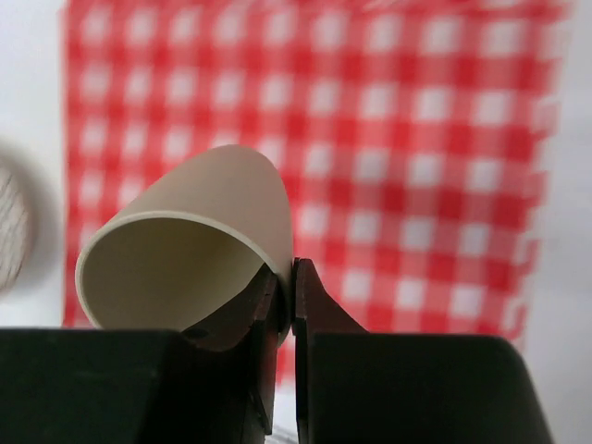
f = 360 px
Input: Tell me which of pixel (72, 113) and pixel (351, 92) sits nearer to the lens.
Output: pixel (351, 92)
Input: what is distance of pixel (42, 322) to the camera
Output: approximately 49.3 centimetres
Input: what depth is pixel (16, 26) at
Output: approximately 45.1 centimetres
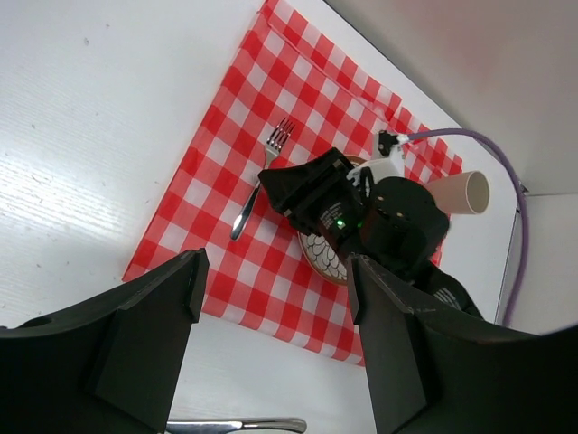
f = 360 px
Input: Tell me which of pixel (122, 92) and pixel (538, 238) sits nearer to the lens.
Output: pixel (122, 92)
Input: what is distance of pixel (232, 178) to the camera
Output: approximately 48.7 centimetres
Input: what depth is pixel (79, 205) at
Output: approximately 39.6 centimetres
